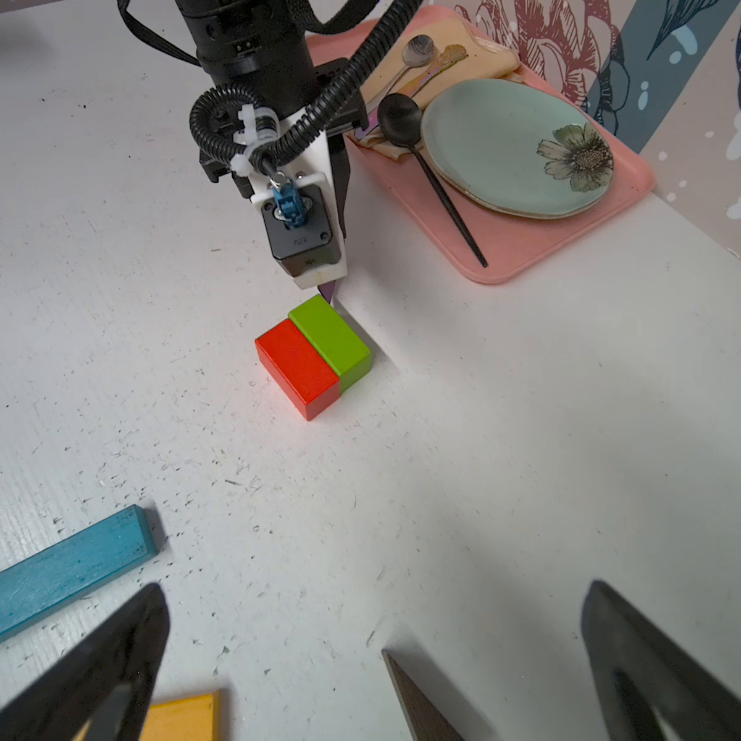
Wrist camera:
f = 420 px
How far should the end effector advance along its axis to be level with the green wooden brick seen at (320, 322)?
~21.6 centimeters.
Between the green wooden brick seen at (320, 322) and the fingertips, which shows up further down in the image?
The fingertips.
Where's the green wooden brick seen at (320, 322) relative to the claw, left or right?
Left.
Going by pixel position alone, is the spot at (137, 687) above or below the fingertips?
Below.
